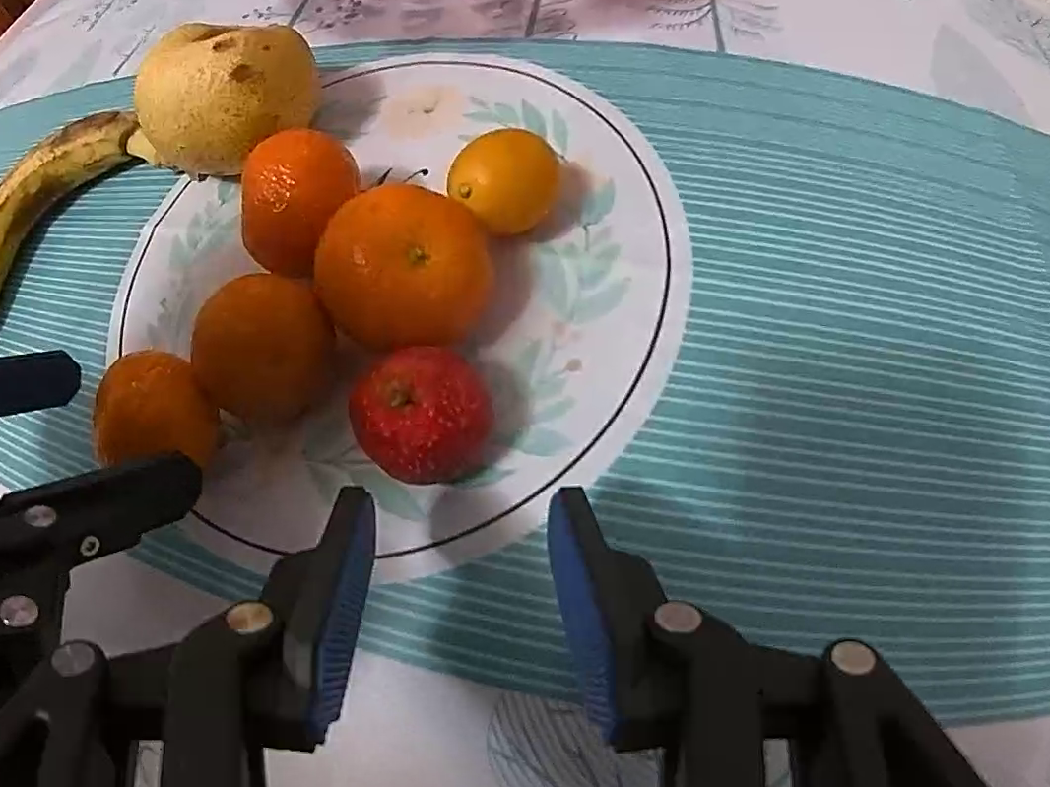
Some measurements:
(1) What camera-frame translation would place the big orange at <400, 257> exactly where the yellow fruit at <504, 176> is (left/right, up/down, forward/back)? Use inches. No need to be exact. Count right and down and forward as positive. Format: JSON
Solution: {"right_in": 1, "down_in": -1, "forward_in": 1}
(2) Picture-wise, does getting the small red apple to the yellow fruit at <504, 176> require moving it down or up? Format: JSON
Solution: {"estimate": "up"}
(3) Does the small red apple have a width below 0.6 inches? Format: JSON
Solution: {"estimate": false}
